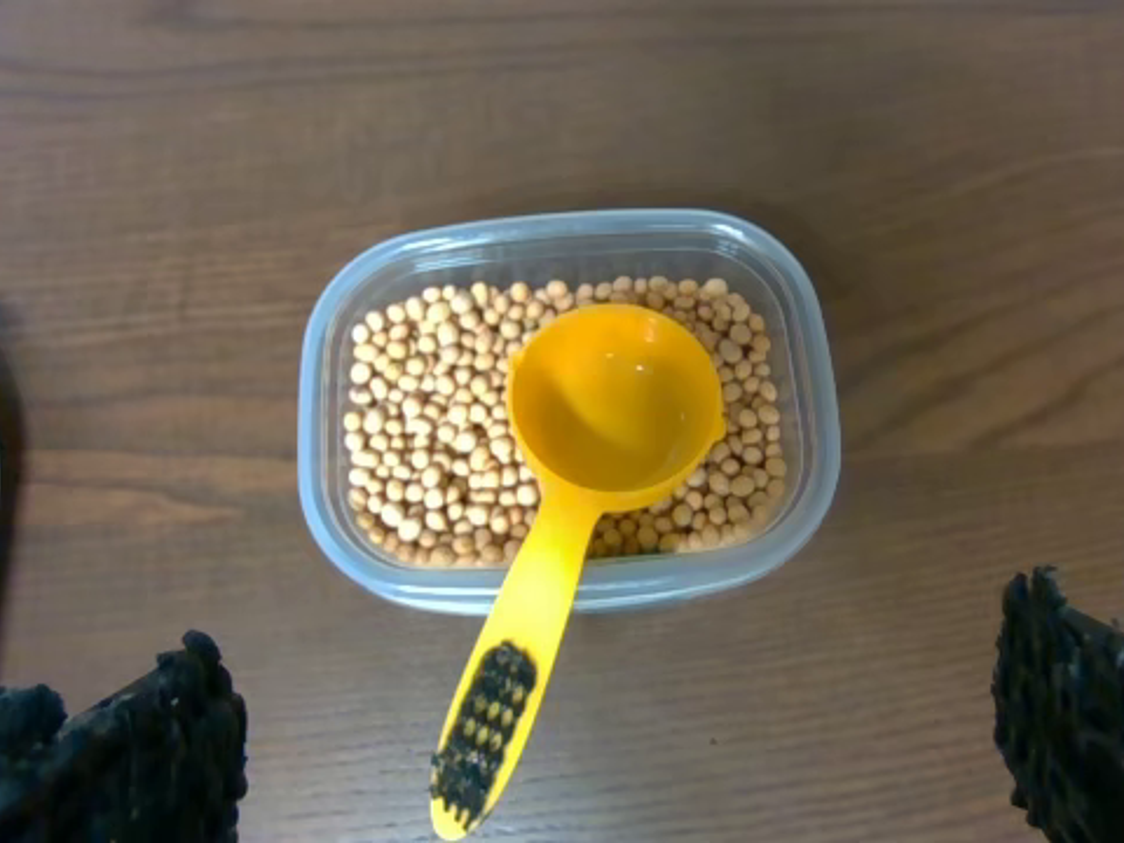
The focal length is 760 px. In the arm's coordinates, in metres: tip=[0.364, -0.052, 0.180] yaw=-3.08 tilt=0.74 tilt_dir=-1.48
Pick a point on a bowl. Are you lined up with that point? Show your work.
Bowl: pixel (584, 247)
Spot straight below the gripper: (607, 672)
Gap right in the picture ~ -0.006 m
Gap up in the picture ~ 0.131 m
Picture right, in the arm's axes = (cos(yaw), sin(yaw)) = (cos(-3.08), sin(-3.08)) = (-0.998, -0.062)
Picture up, in the arm's axes = (-sin(yaw), cos(yaw)) = (0.062, -0.998)
Move = gap right * picture right + gap up * picture up = -0.006 * (-0.998, -0.062) + 0.131 * (0.062, -0.998) = (0.014, -0.130) m
Goal = tip + move = (0.364, -0.052) + (0.014, -0.130) = (0.378, -0.182) m
Distance to move = sqrt(0.014**2 + (-0.130)**2) = 0.131 m
Lined up (within 0.02 m)? 0.131 >= 0.02, so no
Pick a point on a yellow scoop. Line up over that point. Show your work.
Yellow scoop: pixel (614, 387)
Spot straight below the gripper: (607, 672)
Gap right in the picture ~ 0.003 m
Gap up in the picture ~ 0.087 m
Picture right, in the arm's axes = (cos(yaw), sin(yaw)) = (cos(-3.08), sin(-3.08)) = (-0.998, -0.062)
Picture up, in the arm's axes = (-sin(yaw), cos(yaw)) = (0.062, -0.998)
Move = gap right * picture right + gap up * picture up = 0.003 * (-0.998, -0.062) + 0.087 * (0.062, -0.998) = (0.002, -0.087) m
Goal = tip + move = (0.364, -0.052) + (0.002, -0.087) = (0.366, -0.139) m
Distance to move = sqrt(0.002**2 + (-0.087)**2) = 0.087 m
Lined up before moving (within 0.02 m)? 0.087 >= 0.02, so no
